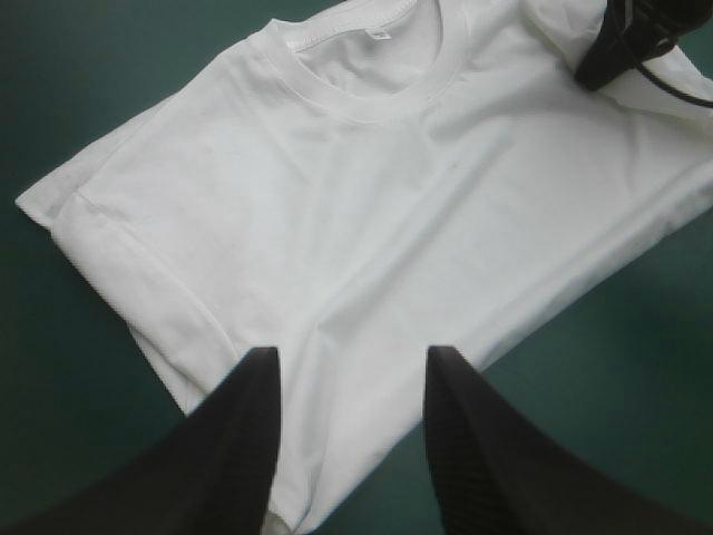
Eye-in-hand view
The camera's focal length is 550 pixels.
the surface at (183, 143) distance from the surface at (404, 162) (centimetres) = 16.6
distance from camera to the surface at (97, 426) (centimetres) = 33.8
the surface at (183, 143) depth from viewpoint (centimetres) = 40.8
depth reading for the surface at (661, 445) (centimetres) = 37.0
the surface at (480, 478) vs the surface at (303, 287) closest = surface at (480, 478)
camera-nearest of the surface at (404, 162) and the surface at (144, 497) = surface at (144, 497)
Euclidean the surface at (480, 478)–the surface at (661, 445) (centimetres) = 36.1
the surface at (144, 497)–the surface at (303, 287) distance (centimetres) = 31.4
